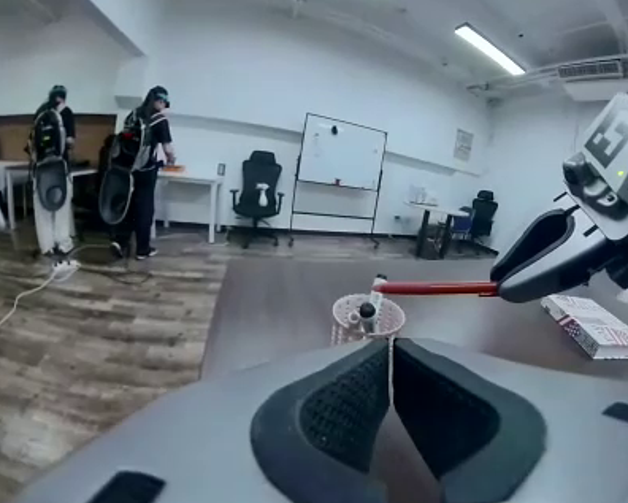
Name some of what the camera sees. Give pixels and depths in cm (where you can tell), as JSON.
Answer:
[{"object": "whiteboard", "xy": [343, 173], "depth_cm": 319.8}, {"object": "wood floor", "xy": [42, 341]}]

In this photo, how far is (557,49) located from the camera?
1422mm

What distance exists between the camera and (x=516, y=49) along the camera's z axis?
1.839 m

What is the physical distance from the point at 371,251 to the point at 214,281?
200.1 cm

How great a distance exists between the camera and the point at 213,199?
109.30 inches

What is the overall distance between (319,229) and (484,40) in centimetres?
327.1

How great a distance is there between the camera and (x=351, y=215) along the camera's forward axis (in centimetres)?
357.7

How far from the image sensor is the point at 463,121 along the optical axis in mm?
3328

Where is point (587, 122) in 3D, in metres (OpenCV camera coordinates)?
(3.846, -1.844, 1.667)

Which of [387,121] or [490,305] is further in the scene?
[387,121]

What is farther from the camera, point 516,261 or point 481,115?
point 481,115

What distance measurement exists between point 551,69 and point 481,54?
1096 mm

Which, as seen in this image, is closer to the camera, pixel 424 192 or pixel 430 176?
pixel 424 192

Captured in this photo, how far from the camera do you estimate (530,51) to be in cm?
173.3

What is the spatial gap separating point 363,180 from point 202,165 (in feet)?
7.216

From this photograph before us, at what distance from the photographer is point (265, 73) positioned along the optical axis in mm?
2713

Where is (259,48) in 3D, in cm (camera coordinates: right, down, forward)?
(-88.8, -255.3, 257.2)

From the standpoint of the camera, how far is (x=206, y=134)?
2.927 m
